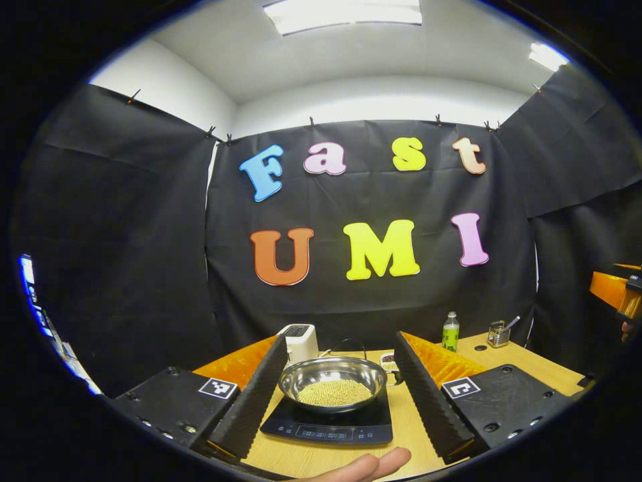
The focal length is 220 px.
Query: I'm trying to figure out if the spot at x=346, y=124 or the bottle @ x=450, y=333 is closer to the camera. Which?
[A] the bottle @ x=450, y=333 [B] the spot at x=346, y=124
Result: A
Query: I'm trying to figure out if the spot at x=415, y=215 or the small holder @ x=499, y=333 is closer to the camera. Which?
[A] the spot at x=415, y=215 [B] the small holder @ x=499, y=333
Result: B
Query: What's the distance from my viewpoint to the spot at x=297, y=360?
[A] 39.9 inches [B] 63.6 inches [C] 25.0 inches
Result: C
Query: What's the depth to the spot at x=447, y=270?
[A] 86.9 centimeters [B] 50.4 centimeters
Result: A
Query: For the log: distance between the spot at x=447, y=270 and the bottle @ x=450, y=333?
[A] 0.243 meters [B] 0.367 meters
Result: B
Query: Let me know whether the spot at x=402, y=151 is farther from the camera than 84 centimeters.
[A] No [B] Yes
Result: B
